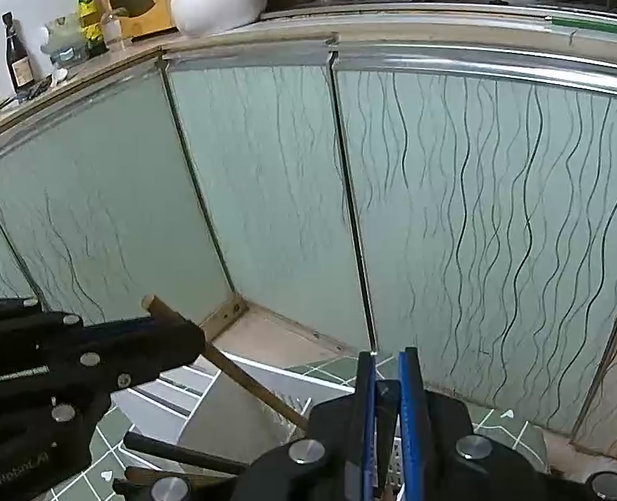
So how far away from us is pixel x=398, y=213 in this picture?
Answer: Around 26.3 in.
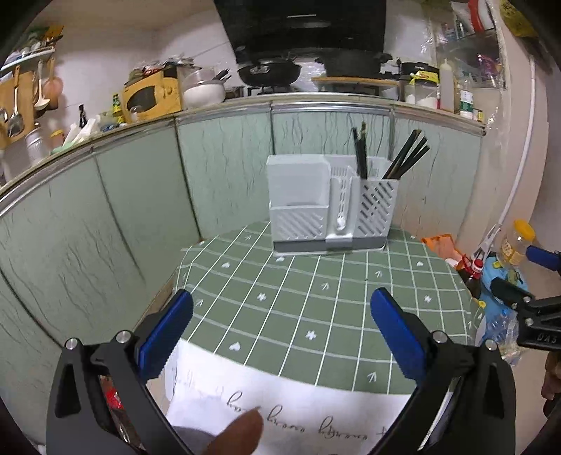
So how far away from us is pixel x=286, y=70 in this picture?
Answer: Around 31.6 in.
